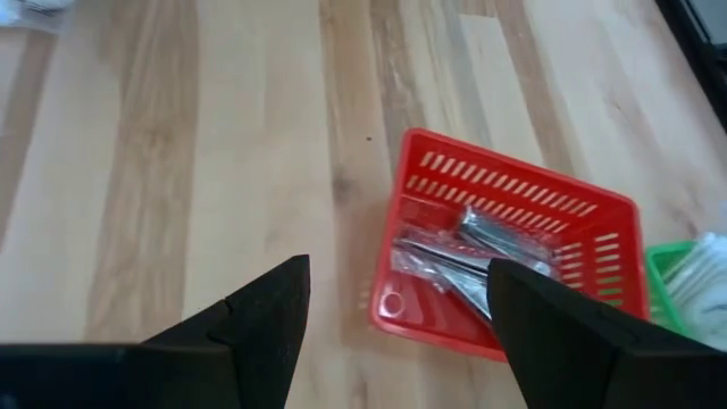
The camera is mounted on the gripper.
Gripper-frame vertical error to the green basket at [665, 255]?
down: 47mm
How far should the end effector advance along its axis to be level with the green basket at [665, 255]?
97mm
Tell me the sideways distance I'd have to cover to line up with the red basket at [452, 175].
right: 44mm
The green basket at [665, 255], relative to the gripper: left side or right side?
right
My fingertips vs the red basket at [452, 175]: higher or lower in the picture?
lower
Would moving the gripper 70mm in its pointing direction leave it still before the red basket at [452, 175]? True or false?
true
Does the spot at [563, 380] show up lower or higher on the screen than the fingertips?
lower
